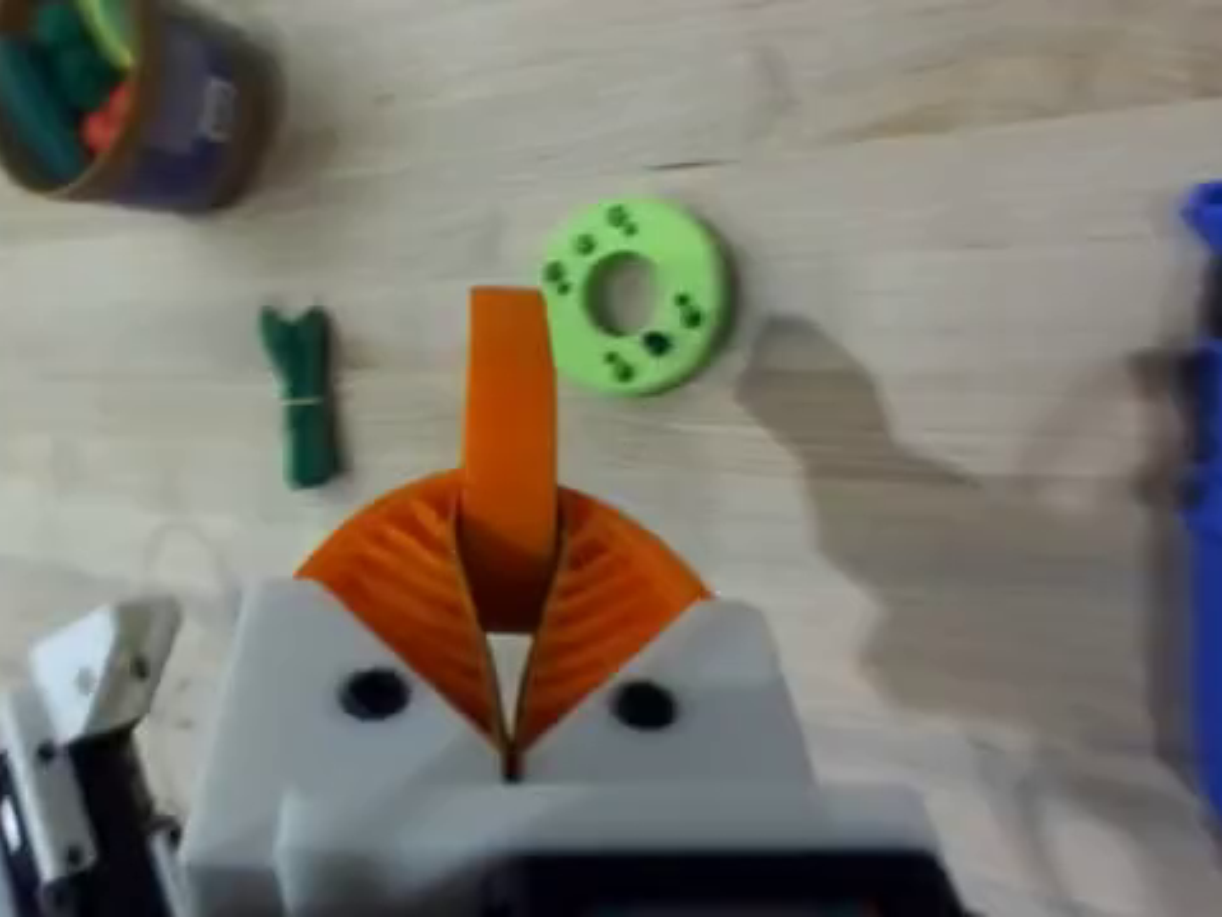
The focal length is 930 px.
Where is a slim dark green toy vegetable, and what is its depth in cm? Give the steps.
Location: (291, 334)
Edge pixels: (294, 320), (306, 487)
Apparent size = √((306 - 294)² + (487 - 320)²) = 167 px
Real size ≈ 9.2 cm
Distance from the camera = focal length · real size / apparent size = 930 · 9.2 / 167 = 51.2 cm
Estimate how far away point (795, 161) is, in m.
0.391
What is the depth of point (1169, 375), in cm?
32.5
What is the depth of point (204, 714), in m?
0.574
